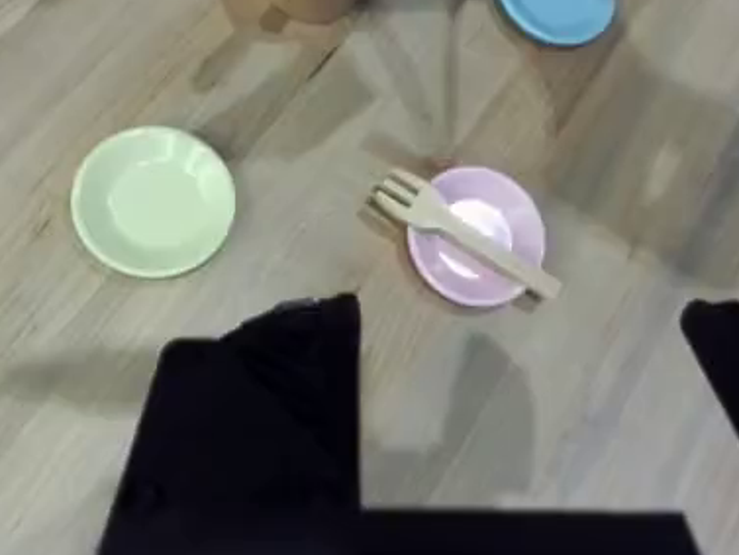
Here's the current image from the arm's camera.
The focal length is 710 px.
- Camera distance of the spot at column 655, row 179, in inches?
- 17.2 inches
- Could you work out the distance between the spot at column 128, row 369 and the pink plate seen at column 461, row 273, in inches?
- 7.0 inches
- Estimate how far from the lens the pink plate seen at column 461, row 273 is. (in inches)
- 15.3 inches
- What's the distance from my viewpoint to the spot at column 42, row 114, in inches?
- 14.3 inches
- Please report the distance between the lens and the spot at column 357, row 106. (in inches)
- 15.9 inches
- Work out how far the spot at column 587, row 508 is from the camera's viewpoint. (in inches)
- 15.1 inches
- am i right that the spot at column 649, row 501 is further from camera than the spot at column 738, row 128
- nope
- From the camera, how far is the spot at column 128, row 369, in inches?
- 13.7 inches
